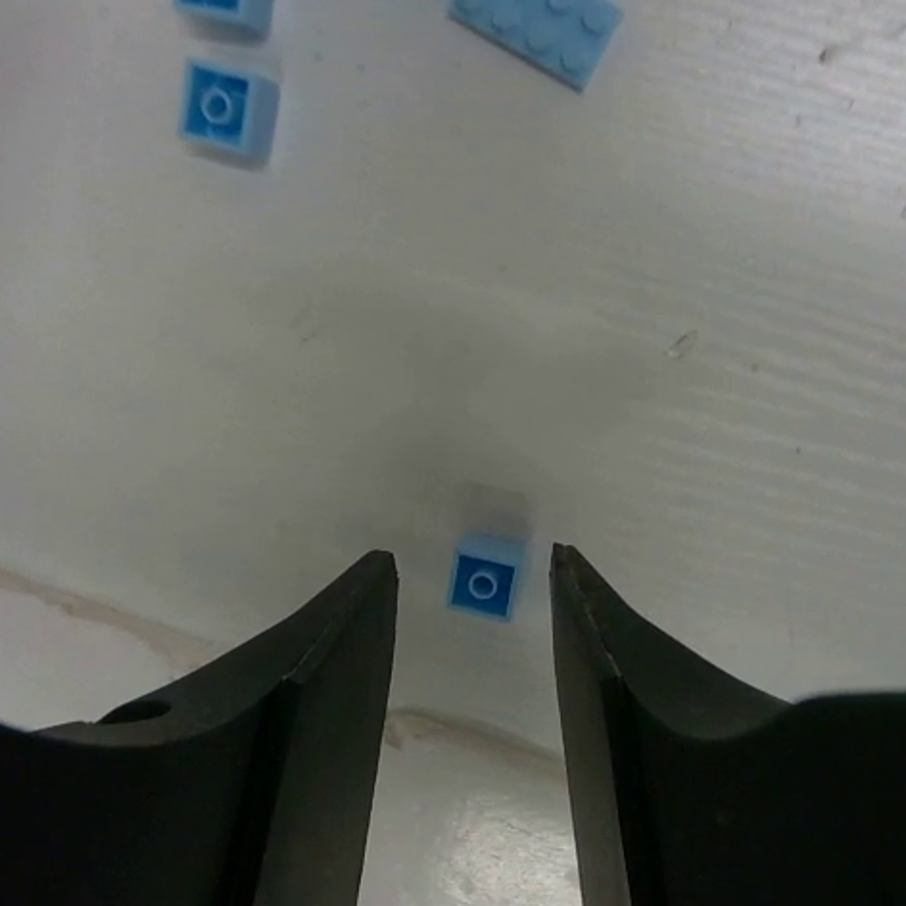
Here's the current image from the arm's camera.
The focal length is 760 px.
> Suppose the picture is spun 180°: on which side of the tiny light-blue square brick located at (x=488, y=561) does the blue lego located at (x=229, y=116) land, left or right?
right
> If the image is given a quarter turn counterclockwise, would the tiny light-blue square brick located at (x=488, y=561) end up below or above the blue lego located at (x=229, y=116)?
above
